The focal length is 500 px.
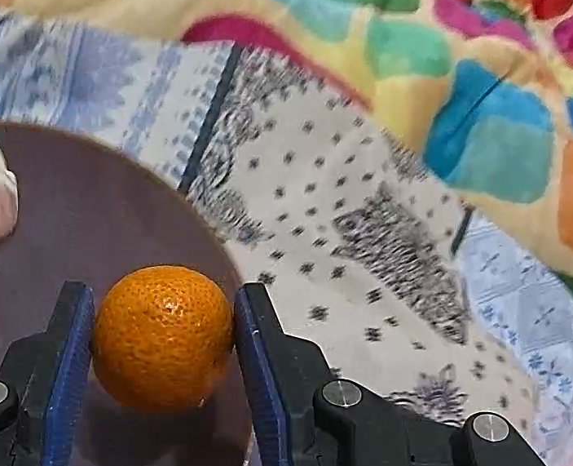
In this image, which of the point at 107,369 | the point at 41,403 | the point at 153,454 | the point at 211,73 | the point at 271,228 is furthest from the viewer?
the point at 211,73

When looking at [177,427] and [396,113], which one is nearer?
[177,427]

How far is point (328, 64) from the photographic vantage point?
1.148ft

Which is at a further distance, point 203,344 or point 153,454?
point 153,454

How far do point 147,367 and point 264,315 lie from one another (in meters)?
0.028

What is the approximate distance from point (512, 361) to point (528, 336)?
156 millimetres

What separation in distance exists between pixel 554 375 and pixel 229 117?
32.6 cm

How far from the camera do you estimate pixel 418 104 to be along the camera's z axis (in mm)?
375

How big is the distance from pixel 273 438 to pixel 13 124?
170 millimetres

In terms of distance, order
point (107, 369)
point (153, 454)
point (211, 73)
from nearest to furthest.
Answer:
1. point (107, 369)
2. point (153, 454)
3. point (211, 73)

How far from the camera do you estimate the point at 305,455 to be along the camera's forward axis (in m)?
0.073

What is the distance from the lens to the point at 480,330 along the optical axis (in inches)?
9.37

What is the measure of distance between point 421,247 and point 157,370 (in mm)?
194

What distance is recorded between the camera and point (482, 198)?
0.373 meters

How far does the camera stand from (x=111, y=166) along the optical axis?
0.187 m

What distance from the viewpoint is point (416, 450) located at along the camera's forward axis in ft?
0.248

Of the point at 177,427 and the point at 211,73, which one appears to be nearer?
the point at 177,427

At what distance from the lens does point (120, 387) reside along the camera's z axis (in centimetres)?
10.7

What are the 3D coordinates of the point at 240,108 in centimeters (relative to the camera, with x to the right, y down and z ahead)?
(-2.5, -7.2, 28.6)

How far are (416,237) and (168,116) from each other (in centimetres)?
16.0

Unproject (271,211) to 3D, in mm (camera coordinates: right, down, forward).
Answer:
(-8, -12, 283)

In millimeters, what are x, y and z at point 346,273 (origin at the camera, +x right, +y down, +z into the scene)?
(27, 18, 223)

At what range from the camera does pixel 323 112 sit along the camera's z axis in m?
0.313
